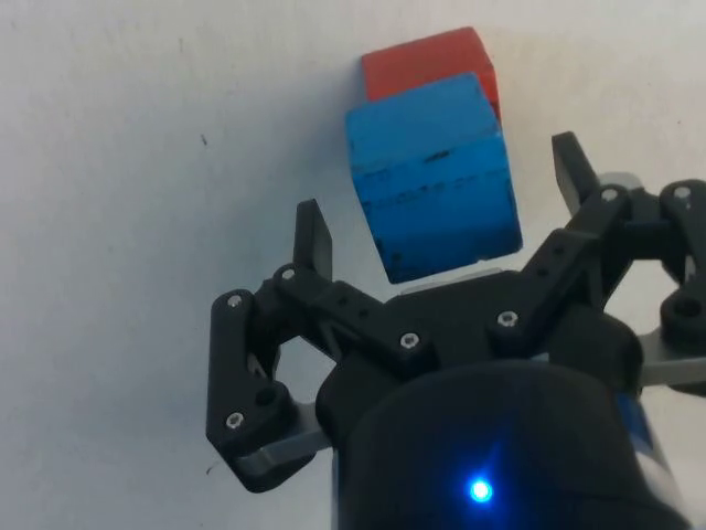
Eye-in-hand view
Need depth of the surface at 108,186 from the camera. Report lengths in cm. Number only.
32
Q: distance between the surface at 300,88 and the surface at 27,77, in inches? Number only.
5
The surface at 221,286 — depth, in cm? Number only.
36
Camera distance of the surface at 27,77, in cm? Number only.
29
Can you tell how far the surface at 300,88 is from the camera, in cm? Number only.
30
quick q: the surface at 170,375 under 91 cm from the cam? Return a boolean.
True
